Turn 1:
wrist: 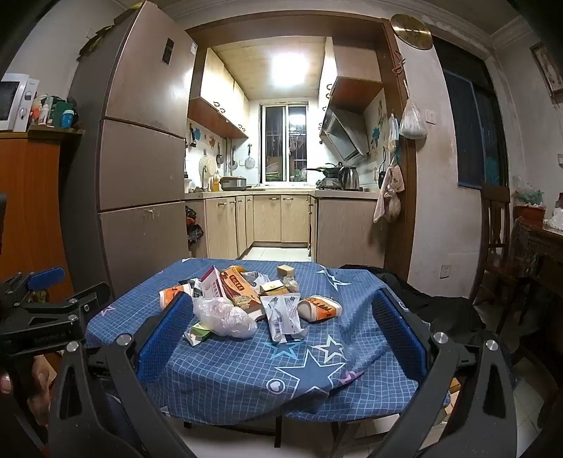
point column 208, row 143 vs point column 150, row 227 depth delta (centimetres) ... 180.1
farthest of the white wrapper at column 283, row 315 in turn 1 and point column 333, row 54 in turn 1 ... point column 333, row 54 in turn 1
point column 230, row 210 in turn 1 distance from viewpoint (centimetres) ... 205.7
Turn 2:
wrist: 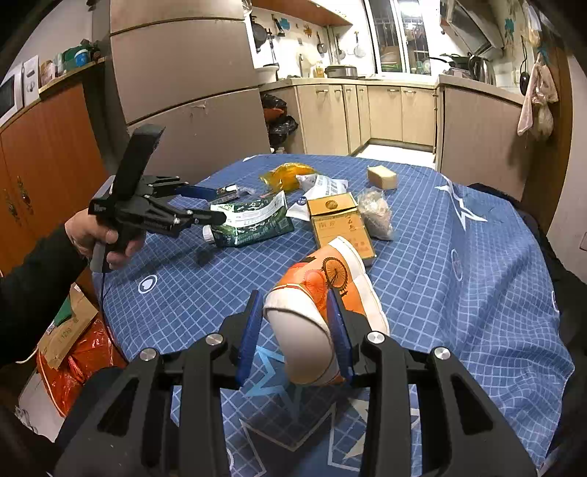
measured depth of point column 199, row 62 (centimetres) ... 53.1
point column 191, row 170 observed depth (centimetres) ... 68.0
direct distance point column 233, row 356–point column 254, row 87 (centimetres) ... 99.1
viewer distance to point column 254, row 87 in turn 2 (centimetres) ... 76.9
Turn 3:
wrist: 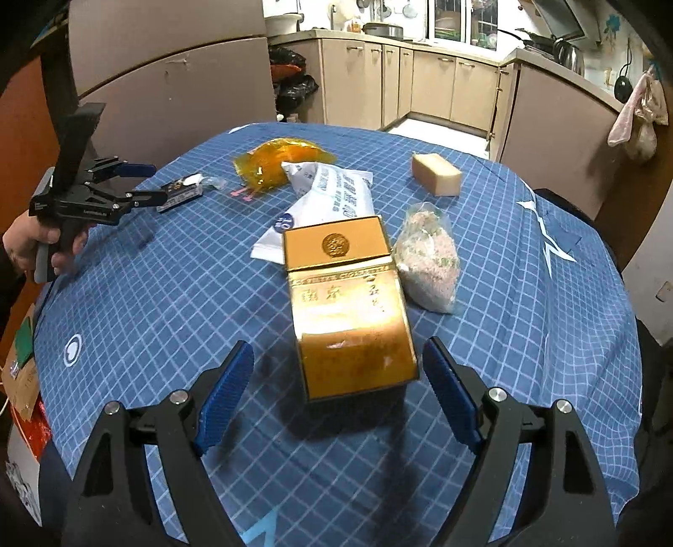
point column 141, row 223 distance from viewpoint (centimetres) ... 24.8
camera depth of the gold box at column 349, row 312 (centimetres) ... 11.9
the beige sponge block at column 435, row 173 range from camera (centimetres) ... 22.5
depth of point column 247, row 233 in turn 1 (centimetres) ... 271.5
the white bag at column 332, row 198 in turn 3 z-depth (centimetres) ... 16.5
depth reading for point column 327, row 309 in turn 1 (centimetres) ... 43.9
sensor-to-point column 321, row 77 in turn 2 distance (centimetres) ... 200.7
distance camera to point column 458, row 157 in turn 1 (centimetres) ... 97.2
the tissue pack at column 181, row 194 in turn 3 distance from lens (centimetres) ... 25.7
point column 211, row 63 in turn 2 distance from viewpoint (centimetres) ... 56.7
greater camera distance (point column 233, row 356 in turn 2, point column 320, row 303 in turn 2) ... point column 320, row 303 in turn 2
